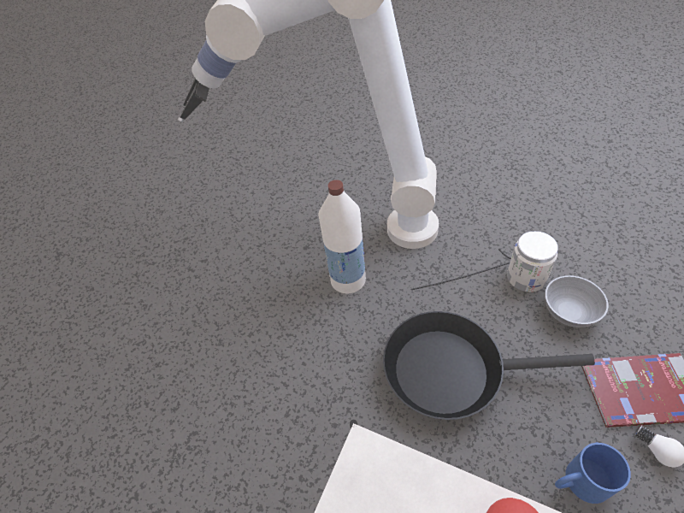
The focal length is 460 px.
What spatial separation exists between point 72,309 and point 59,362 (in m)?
0.148

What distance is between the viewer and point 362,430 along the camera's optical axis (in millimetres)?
659

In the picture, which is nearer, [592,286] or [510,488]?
[510,488]

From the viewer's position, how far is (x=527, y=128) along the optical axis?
1.462 meters

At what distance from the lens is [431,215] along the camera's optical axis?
1.212 metres

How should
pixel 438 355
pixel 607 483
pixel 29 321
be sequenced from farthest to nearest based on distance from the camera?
pixel 29 321 > pixel 438 355 > pixel 607 483

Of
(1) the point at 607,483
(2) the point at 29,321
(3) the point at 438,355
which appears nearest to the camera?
(1) the point at 607,483

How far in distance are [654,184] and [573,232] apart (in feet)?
1.006

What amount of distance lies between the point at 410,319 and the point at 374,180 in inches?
20.37

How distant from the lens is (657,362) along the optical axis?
0.927 meters

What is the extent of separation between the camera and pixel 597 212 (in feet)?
3.973

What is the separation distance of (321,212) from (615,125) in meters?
1.063

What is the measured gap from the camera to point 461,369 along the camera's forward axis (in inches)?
37.90

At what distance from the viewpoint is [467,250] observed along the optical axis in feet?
3.834

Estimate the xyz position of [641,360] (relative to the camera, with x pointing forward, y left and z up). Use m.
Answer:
(0.932, -0.608, -0.211)

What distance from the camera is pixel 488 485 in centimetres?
60.0

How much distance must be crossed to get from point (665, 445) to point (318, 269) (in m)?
0.784

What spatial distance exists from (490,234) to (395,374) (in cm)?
47.1

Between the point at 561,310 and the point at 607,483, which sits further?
the point at 561,310

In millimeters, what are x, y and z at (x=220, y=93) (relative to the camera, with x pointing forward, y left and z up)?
(1772, 470, 628)

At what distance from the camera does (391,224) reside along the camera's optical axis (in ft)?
3.949

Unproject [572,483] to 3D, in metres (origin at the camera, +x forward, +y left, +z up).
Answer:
(0.790, -0.396, -0.390)

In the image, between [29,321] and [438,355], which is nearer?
[438,355]
